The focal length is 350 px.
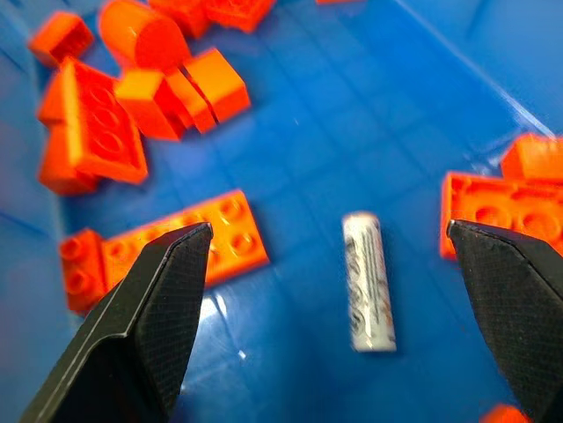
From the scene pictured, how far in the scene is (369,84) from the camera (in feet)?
0.56

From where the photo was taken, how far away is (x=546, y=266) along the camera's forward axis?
0.07 metres

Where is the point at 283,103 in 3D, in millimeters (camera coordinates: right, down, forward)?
(3, -53, 172)

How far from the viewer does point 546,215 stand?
0.12 metres

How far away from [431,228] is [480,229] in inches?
1.89

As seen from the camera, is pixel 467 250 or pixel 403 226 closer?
pixel 467 250

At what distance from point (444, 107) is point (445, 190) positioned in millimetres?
56

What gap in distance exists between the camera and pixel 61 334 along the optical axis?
122mm

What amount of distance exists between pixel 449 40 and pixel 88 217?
194 mm

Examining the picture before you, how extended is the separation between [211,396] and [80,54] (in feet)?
0.66

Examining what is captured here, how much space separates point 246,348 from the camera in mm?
122

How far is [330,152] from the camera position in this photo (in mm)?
157

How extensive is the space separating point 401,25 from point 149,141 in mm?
147

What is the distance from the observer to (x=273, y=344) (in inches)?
4.79

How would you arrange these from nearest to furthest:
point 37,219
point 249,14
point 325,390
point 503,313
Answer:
point 503,313 → point 325,390 → point 37,219 → point 249,14

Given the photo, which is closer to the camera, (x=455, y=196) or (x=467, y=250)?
(x=467, y=250)

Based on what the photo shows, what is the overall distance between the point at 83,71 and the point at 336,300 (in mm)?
152

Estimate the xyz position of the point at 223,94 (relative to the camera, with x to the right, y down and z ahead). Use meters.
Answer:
(-0.025, -0.052, 0.157)

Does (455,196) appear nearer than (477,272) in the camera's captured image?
No

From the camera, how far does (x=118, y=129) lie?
0.15 metres

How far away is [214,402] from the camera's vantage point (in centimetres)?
11.5

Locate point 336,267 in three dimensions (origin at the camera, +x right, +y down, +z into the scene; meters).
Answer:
(0.022, 0.022, 0.132)

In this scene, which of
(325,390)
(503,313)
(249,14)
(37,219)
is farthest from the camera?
(249,14)
